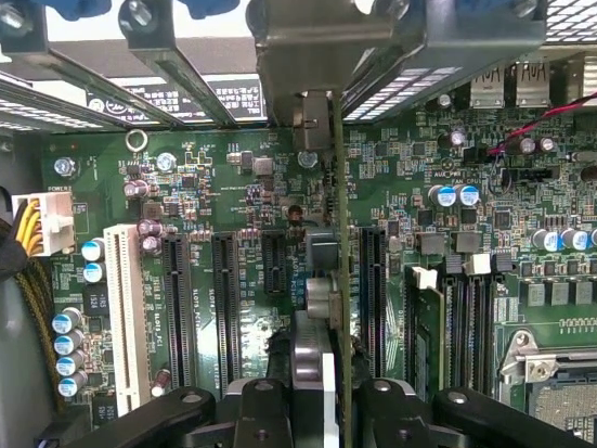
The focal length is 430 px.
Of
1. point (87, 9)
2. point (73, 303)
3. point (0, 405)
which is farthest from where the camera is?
point (73, 303)

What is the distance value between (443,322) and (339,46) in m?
0.117

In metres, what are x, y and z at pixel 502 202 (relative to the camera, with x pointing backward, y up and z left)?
(-0.183, 0.009, -0.087)

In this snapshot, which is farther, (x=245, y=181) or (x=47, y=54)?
(x=245, y=181)

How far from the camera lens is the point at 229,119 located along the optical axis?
160mm

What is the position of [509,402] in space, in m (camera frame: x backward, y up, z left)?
(-0.192, -0.080, -0.094)

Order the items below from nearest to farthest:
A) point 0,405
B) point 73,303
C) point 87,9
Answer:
point 87,9 < point 0,405 < point 73,303

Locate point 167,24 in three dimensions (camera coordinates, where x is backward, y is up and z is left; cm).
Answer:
(-6.6, 3.2, 2.1)

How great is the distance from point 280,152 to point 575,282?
13.6cm

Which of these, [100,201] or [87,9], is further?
[100,201]

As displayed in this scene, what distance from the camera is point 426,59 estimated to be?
3.01 inches

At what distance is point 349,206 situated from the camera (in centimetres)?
18.0

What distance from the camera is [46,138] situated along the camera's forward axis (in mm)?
169

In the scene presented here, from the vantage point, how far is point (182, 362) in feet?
0.594

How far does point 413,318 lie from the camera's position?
0.593 feet

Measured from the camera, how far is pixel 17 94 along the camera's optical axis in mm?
98

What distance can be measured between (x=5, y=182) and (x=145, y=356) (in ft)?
0.289

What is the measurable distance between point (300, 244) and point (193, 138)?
2.46 inches

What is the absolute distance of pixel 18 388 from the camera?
16.4 centimetres

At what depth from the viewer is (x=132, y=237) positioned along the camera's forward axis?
0.168m

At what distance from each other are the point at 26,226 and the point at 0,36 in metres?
0.098

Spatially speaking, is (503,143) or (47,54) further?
(503,143)

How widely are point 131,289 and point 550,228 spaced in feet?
0.582
